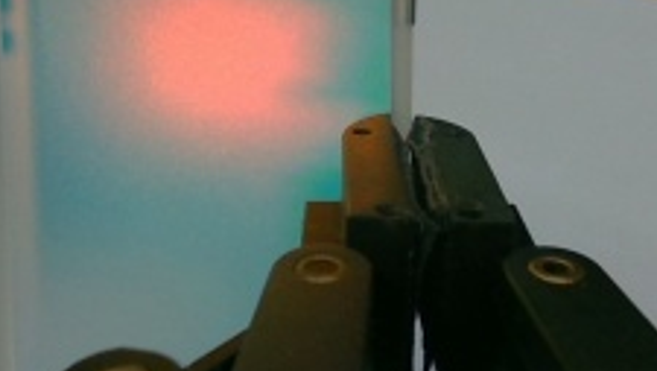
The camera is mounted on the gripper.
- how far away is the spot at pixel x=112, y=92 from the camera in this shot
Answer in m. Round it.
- 0.10 m from the camera.
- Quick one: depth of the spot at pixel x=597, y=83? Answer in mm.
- The depth is 298 mm.
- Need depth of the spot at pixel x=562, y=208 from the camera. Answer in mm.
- Somewhere near 251 mm.
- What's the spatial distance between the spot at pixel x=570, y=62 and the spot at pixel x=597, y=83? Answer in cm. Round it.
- Around 2 cm, point to point.
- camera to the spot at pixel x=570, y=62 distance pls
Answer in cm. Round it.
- That's 31 cm.
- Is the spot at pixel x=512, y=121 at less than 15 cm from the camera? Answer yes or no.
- no
